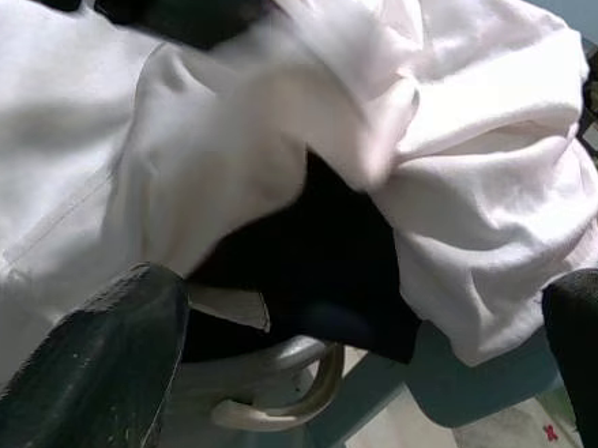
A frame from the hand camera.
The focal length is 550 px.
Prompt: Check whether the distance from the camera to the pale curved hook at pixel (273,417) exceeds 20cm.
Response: Yes

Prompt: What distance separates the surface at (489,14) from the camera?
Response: 32.1cm

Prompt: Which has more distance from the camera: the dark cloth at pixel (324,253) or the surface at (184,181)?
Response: The dark cloth at pixel (324,253)

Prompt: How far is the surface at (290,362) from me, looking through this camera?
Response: 28.0cm

